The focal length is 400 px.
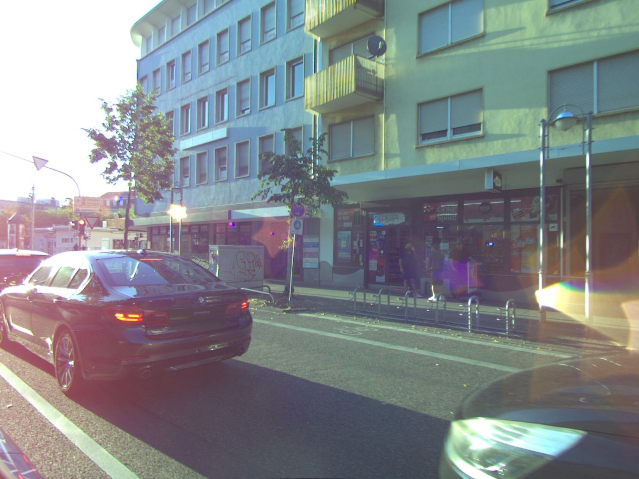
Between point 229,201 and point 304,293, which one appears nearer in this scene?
point 304,293

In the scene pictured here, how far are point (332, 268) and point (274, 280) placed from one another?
3.50 m

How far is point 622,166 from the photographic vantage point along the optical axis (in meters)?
9.86

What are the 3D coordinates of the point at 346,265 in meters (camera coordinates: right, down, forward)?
(1.03, 0.98, 15.60)

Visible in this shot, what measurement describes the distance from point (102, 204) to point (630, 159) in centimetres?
2363

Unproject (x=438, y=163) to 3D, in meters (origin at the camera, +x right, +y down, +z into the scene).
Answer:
(3.94, -2.45, 13.24)

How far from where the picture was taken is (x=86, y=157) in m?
17.7

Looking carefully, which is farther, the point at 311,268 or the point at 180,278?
the point at 311,268

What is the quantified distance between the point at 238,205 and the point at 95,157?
671 cm

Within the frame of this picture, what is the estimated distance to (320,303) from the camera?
458 inches

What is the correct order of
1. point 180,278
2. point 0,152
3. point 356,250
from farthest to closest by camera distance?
point 0,152 → point 356,250 → point 180,278

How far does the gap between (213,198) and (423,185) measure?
12.2 metres

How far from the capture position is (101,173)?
17749 millimetres

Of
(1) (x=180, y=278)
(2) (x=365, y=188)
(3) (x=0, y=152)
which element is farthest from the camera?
(3) (x=0, y=152)

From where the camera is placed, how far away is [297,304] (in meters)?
11.0

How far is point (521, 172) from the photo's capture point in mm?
11386

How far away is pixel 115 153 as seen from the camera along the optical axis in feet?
58.0

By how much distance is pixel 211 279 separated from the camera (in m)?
4.85

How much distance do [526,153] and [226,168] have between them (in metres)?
14.7

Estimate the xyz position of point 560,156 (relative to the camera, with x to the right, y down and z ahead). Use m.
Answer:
(5.74, -1.91, 9.59)

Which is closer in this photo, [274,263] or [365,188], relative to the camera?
[365,188]

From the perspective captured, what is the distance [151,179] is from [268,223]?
234 inches

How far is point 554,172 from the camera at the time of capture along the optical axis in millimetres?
11078
